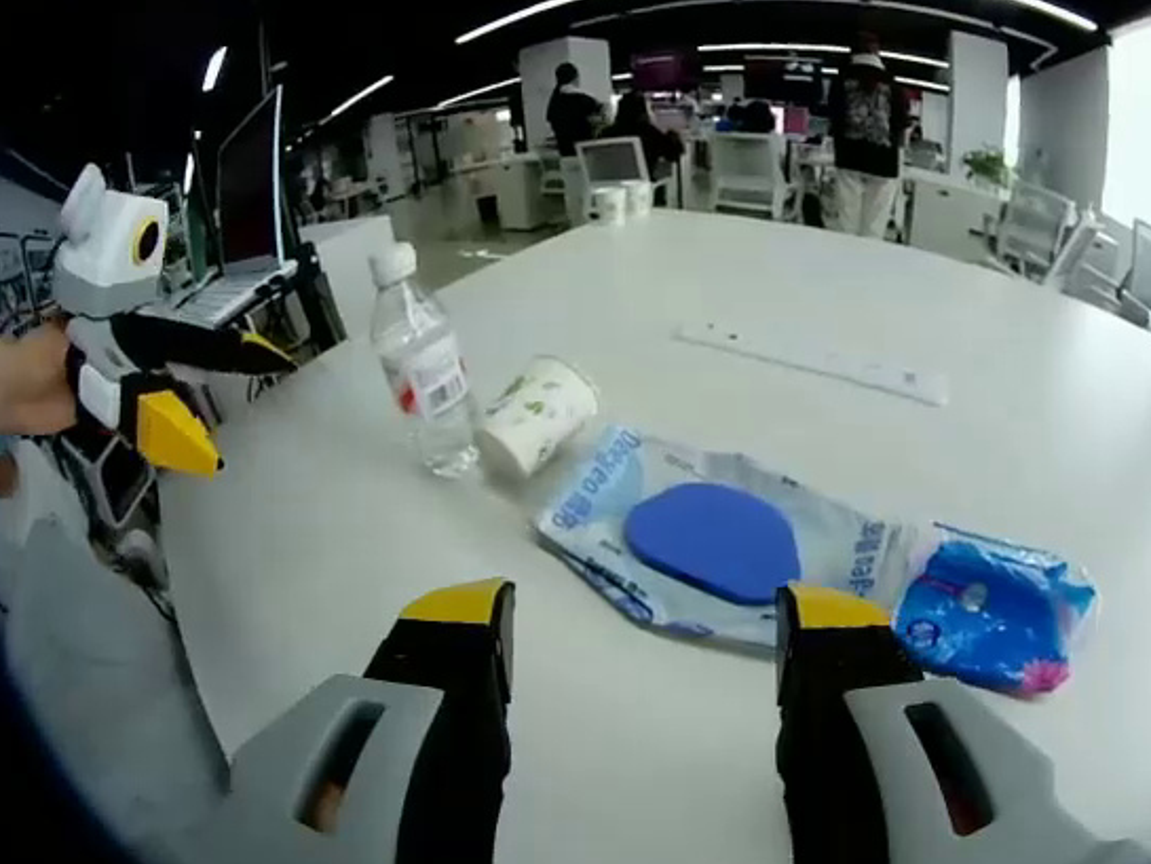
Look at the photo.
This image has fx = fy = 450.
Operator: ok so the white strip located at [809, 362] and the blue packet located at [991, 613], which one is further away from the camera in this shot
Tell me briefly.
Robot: Probably the white strip.
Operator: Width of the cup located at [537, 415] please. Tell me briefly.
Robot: Around 5.6cm across.
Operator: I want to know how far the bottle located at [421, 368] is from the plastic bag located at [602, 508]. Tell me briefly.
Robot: ~15.1cm
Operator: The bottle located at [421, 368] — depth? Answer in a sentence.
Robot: It's 26.9cm away.
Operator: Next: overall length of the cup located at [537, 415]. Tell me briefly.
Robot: around 9.8cm
